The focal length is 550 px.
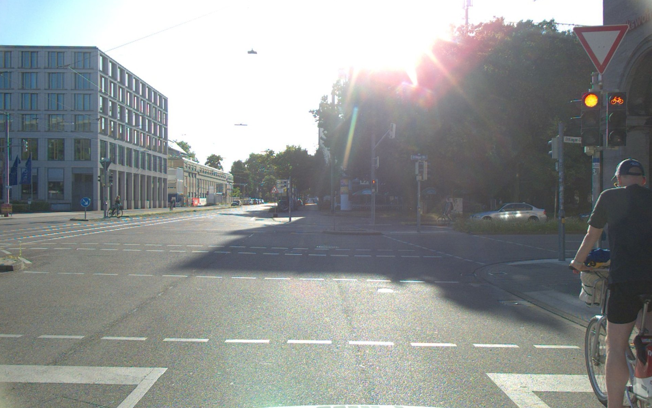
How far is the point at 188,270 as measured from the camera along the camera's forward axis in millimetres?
12228

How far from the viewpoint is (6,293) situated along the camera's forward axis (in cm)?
885

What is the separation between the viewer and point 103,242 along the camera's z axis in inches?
742

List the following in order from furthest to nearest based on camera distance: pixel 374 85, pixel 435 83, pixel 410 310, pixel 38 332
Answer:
pixel 374 85 > pixel 435 83 > pixel 410 310 > pixel 38 332

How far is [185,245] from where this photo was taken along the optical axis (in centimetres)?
1842

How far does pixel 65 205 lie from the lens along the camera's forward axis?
260 ft

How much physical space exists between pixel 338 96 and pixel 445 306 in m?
44.5

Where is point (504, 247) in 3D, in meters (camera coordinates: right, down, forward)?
(6.12, 1.43, 18.80)

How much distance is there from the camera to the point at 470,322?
291 inches

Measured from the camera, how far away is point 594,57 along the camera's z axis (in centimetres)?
858

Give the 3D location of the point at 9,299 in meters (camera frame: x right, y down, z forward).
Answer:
(-4.79, 1.38, 8.37)

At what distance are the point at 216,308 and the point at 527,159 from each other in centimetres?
3902

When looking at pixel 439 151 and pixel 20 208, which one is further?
pixel 20 208

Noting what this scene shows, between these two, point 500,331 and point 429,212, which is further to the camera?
point 429,212

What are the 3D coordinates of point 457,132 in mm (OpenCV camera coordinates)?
(10004, -5169, 41712)

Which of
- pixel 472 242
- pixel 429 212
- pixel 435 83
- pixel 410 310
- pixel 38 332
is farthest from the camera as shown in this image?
pixel 429 212

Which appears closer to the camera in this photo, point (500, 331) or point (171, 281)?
point (500, 331)

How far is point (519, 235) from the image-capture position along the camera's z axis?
2325cm

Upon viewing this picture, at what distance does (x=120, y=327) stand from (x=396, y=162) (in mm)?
39535

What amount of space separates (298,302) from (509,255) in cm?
1000

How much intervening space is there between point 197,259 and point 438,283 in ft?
21.2

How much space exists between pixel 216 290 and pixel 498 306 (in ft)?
15.6

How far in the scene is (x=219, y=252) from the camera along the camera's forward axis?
16.1 metres
